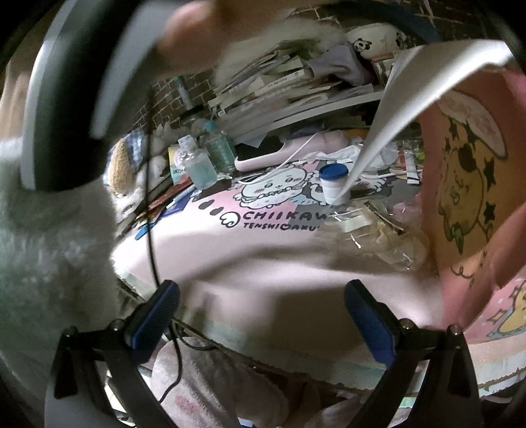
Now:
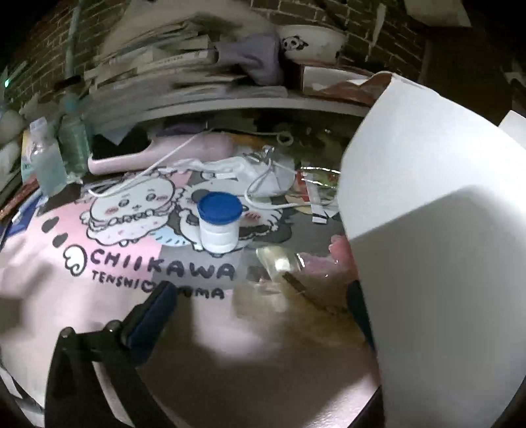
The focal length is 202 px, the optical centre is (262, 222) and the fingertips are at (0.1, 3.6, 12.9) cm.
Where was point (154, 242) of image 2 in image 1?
[292, 203]
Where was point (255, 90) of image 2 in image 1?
[350, 91]
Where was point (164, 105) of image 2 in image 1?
[285, 116]
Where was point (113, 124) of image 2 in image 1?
[249, 135]
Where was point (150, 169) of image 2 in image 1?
[286, 162]
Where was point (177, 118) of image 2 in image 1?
[299, 124]
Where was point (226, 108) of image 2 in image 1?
[333, 110]
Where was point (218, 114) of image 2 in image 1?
[330, 117]
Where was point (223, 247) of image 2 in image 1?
[339, 199]
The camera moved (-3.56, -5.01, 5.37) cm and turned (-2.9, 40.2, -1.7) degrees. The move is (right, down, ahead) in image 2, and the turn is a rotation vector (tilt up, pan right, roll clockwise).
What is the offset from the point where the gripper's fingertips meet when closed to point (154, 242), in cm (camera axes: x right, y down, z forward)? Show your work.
Same point in image 1: (292, 203)
Lens distortion: significant, but it mostly cancels in the depth
Corrected for the turn = (292, 203) rotated by (2.9, -40.2, 1.7) degrees = (138, 187)
Disparity in y = 187 - 242 = -55 px
Pixels from centre = 187 - 222 = -35 px
Depth = (focal length × move down - pixels from centre × move ahead) / disparity = (202 × (-5.01) - (-35) × 5.37) / (-55) = (-1012.02 - (-187.95)) / (-55) = -824.07 / (-55) = 15.0 cm
Right of the camera ≈ -9.1 cm
Down from the camera ≈ 1.6 cm
Offset = (right, down, depth) - fingertips = (-9.1, 1.6, 15.0) - (0.1, 3.6, 12.9) = (-9.2, -2.0, 2.1) cm
Between the fingers? no
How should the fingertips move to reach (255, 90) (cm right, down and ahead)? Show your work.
Same point in image 1: (350, 91)
Lens distortion: too large to triangulate
Depth by eye ≈ 21.0 cm
Right of the camera ≈ -0.9 cm
Down from the camera ≈ -16.3 cm
Offset = (right, down, depth) - fingertips = (-0.9, -16.3, 21.0) - (0.1, 3.6, 12.9) = (-1.0, -19.9, 8.1) cm
Between the fingers? no
